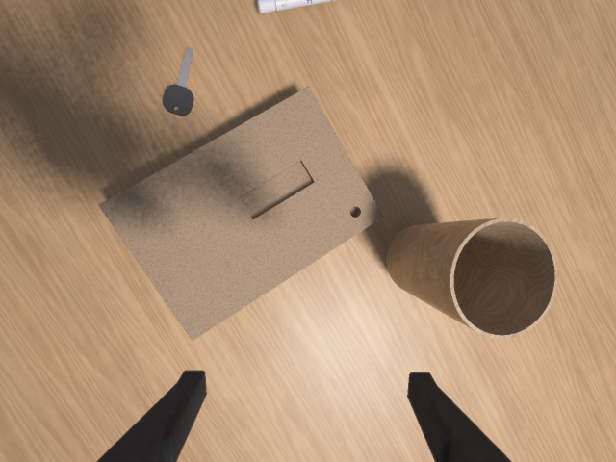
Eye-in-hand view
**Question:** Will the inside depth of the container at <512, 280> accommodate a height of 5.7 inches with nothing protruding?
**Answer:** No

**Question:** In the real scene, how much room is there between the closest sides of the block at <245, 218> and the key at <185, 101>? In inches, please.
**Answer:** 1.3 inches

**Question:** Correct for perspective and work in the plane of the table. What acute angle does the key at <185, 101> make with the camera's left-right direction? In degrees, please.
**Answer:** 75 deg

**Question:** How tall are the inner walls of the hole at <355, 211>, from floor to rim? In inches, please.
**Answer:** 0.4 inches

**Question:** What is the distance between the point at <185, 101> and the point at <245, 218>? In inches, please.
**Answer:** 4.1 inches

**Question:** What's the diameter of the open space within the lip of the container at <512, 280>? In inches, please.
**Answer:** 2.6 inches

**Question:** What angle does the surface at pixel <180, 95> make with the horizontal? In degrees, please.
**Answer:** 0 deg

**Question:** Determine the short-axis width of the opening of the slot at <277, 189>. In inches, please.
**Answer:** 0.8 inches

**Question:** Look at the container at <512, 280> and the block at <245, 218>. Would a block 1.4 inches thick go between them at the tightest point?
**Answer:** No

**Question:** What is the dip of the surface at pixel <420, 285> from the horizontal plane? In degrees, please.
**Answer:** 87 deg

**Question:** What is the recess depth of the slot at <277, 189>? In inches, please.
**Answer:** 0.2 inches

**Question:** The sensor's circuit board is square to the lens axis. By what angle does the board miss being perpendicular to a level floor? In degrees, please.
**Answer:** 81 deg

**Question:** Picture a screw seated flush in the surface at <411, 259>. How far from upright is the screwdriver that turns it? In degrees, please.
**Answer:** 87 deg

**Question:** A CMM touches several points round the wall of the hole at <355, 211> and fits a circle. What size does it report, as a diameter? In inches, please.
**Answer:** 0.3 inches

